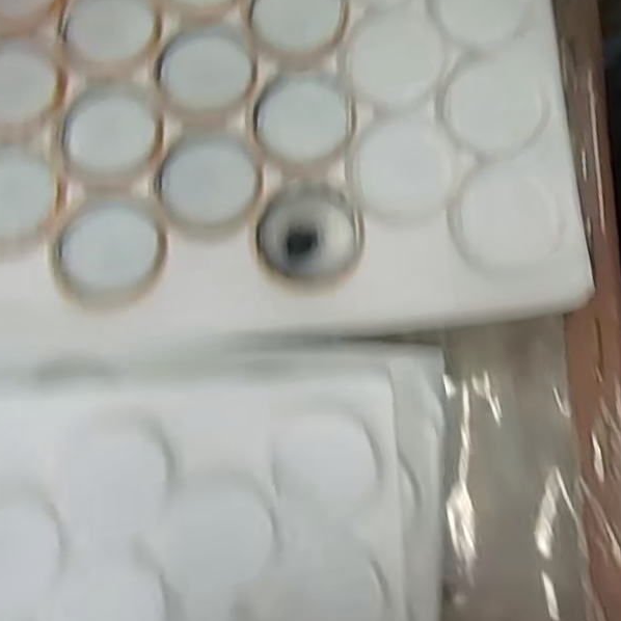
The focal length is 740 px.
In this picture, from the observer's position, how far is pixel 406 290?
13.60 inches

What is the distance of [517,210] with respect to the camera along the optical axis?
340 millimetres

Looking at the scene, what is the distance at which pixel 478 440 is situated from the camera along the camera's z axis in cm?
37.3

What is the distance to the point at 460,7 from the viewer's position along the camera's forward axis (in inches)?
13.69

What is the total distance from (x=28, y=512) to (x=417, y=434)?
17.9cm

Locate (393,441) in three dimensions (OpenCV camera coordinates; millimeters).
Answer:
(40, 59, 358)

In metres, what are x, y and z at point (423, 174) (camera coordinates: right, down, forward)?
(0.054, -0.066, 0.348)

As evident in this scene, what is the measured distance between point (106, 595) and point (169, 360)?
0.336 ft

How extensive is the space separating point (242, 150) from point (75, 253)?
0.091 meters

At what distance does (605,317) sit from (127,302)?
0.770 feet

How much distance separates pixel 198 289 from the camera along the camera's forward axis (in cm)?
35.1

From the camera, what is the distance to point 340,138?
350mm

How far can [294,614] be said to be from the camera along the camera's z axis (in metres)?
0.346

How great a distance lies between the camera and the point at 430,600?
1.137ft

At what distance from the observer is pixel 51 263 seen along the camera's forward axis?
361 mm

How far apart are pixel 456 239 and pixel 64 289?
0.184 metres

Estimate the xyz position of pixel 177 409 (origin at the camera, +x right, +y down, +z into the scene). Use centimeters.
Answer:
(-6.0, 4.3, 36.2)
